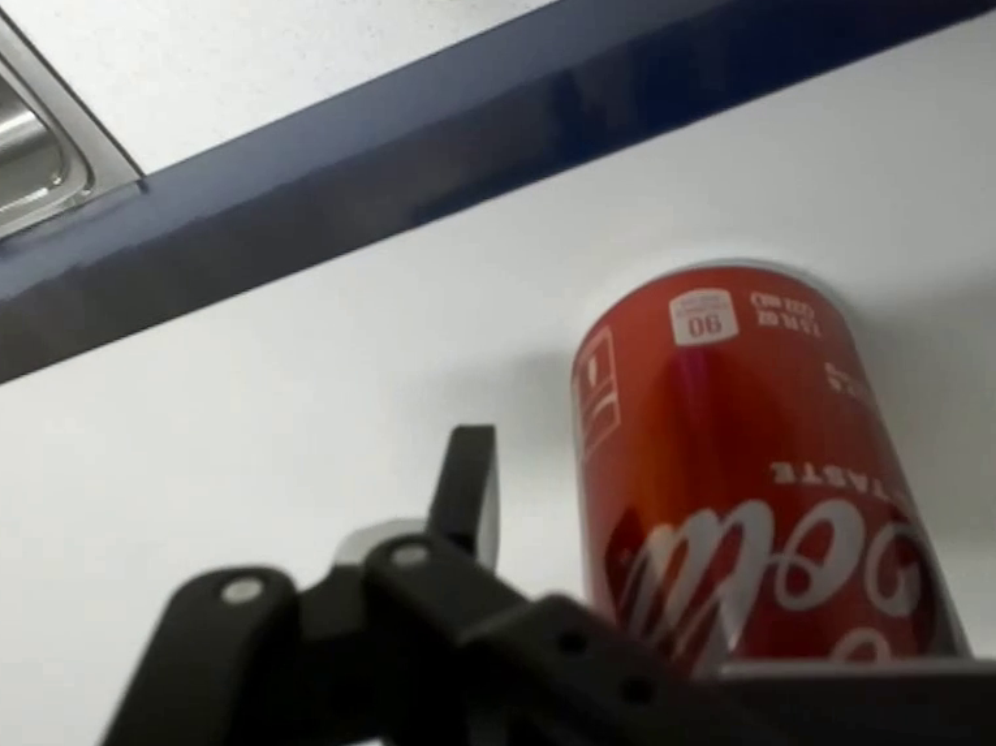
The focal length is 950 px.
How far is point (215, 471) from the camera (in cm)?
21.0
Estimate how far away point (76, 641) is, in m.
0.25
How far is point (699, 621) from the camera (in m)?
0.13
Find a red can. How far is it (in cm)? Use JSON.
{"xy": [757, 544], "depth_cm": 13.4}
